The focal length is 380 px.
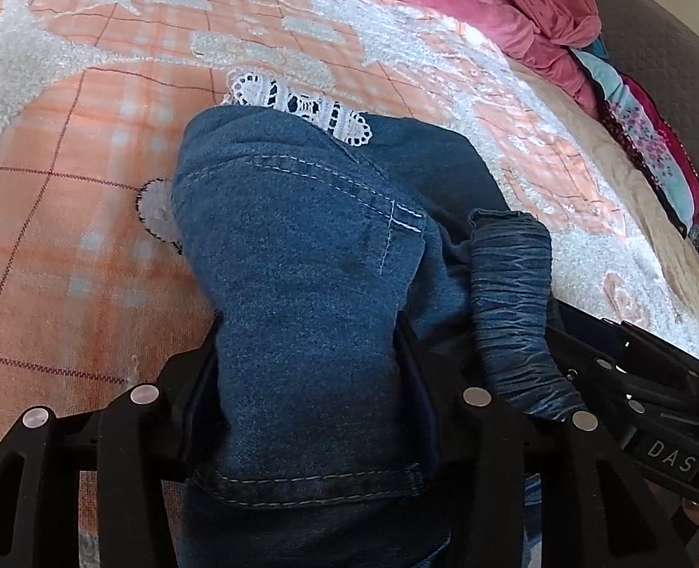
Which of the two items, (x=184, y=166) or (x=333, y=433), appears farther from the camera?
(x=184, y=166)

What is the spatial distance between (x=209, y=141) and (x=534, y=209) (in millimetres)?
255

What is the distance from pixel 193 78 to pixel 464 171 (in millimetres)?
161

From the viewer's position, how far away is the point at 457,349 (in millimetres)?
124

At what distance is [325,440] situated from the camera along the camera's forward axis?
7.6 centimetres

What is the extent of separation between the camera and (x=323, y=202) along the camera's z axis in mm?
111

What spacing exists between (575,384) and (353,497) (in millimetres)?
88

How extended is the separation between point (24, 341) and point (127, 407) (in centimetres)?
5.2

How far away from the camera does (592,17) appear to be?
2.449ft

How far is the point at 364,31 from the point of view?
0.334 m

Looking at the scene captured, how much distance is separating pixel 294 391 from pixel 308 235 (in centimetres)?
4.3

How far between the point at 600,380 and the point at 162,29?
304mm

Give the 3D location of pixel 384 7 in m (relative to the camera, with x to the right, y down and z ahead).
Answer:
(0.063, -0.404, 0.457)

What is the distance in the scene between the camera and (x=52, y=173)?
11.1 centimetres

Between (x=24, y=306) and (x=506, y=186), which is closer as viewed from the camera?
(x=24, y=306)

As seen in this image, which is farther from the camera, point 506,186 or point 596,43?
point 596,43

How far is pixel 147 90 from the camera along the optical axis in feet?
0.514

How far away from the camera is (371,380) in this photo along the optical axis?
88 mm

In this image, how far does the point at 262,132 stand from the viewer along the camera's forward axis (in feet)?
0.392

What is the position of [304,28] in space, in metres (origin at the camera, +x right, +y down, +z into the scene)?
(-0.035, -0.225, 0.281)

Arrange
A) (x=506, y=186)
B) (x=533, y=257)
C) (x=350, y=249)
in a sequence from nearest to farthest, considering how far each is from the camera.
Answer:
(x=350, y=249) < (x=533, y=257) < (x=506, y=186)

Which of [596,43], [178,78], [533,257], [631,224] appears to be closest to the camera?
[533,257]

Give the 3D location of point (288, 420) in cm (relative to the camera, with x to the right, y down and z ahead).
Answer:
(-1.2, 2.9, 7.6)
